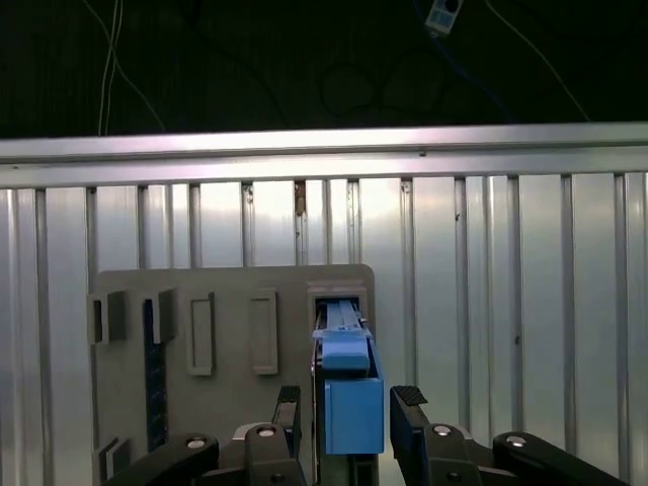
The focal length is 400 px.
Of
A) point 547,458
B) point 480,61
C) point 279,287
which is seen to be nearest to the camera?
point 547,458

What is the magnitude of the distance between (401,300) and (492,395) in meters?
0.101

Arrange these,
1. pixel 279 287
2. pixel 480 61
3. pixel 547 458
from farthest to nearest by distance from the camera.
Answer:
1. pixel 480 61
2. pixel 279 287
3. pixel 547 458

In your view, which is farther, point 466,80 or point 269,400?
point 466,80

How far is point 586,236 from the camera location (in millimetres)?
302

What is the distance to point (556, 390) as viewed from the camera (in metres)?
0.302

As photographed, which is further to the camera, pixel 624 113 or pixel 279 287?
pixel 624 113

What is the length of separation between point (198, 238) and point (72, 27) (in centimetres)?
123.3

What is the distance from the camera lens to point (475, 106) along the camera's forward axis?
112.3 centimetres

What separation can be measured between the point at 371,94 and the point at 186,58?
0.536 m

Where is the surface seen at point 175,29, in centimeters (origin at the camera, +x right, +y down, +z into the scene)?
(-41.8, -62.4, 114.1)

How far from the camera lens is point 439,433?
0.106 metres

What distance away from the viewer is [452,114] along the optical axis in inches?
44.23

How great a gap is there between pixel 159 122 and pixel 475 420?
3.718 feet

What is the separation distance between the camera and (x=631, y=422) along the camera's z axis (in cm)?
30.2

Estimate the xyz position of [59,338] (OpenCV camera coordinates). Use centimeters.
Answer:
(-20.2, 7.0, 30.6)

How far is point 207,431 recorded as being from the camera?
11.67 inches

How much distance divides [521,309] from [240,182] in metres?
0.234

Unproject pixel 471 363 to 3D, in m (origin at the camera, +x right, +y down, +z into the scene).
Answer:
(0.113, 0.088, 0.303)

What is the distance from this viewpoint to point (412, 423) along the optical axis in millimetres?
118

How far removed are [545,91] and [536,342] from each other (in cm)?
107.6

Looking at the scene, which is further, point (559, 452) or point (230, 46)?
point (230, 46)

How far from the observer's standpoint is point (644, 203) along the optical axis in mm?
301
